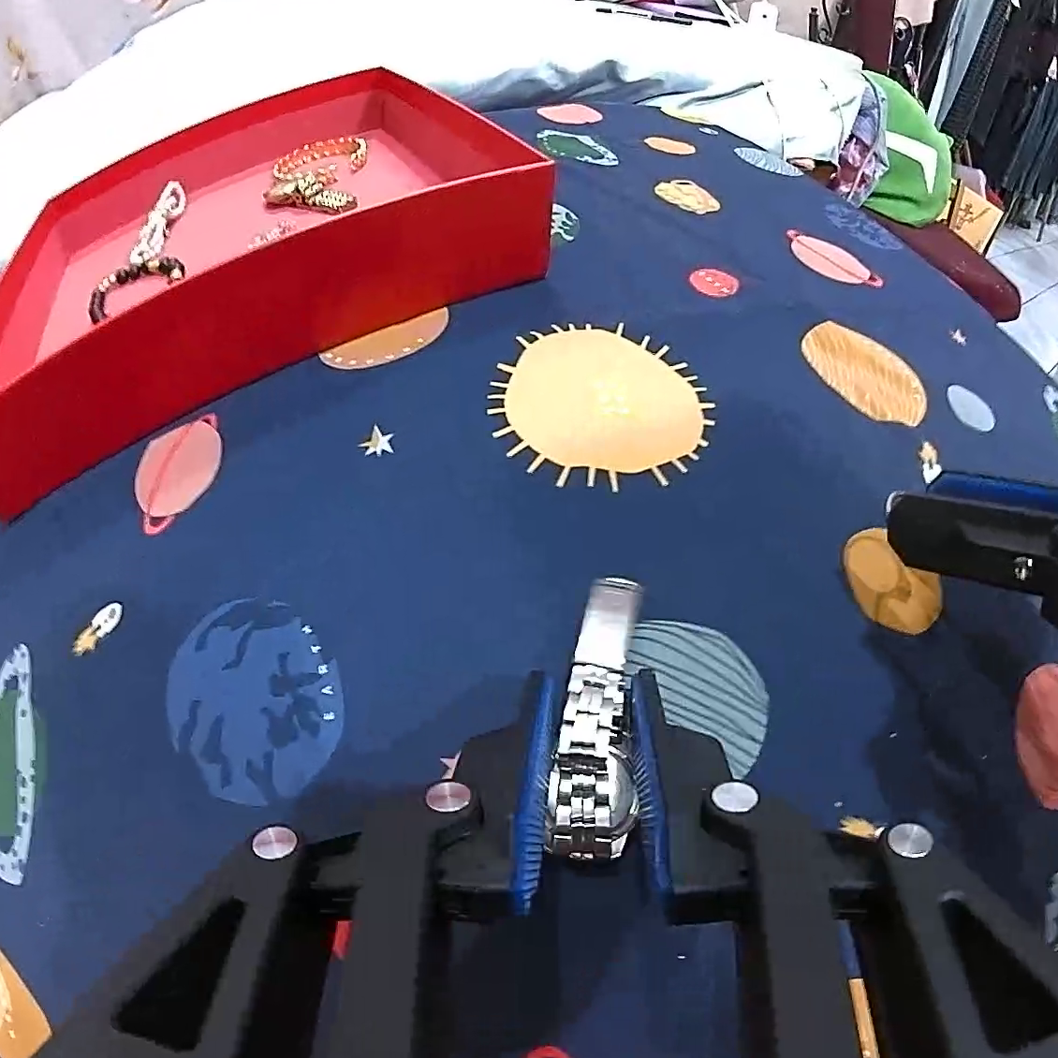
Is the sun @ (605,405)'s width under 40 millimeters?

Nope

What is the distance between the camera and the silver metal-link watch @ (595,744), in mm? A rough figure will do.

About 109 millimeters

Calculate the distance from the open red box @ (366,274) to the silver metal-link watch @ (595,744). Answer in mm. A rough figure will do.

About 157 millimeters

